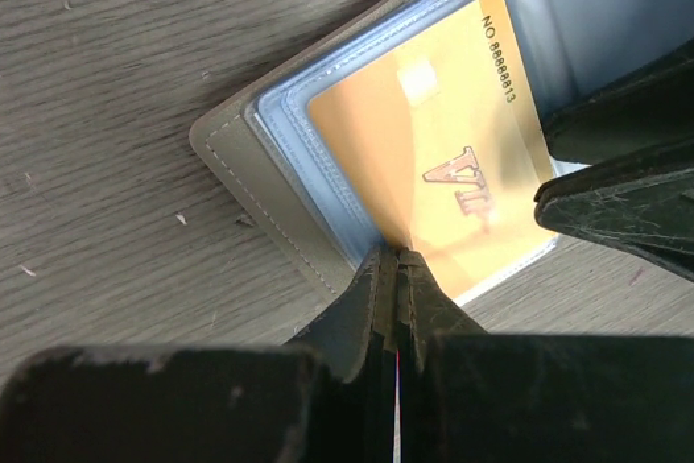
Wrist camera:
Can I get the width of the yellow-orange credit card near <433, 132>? ~5.3cm
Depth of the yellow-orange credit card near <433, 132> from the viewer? ~13.3cm
